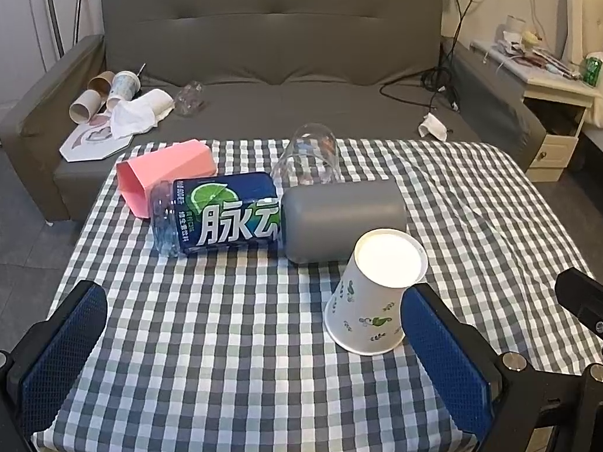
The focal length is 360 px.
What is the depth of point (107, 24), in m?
1.075
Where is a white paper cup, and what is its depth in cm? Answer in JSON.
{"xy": [388, 261], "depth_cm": 22.7}
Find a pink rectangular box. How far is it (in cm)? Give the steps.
Pixel: (186, 158)
Edges: (122, 196), (204, 144)
Size in pixels = √((204 − 122)² + (196 − 144)²) = 97 px
Physical size ≈ 10.9 cm
Distance = focal length × physical size ÷ size in pixels = 360 × 10.9 ÷ 97 = 40.5 cm
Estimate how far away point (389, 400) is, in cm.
21.8
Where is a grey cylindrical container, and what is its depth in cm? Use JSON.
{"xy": [326, 219], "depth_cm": 29.1}
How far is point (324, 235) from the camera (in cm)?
29.2
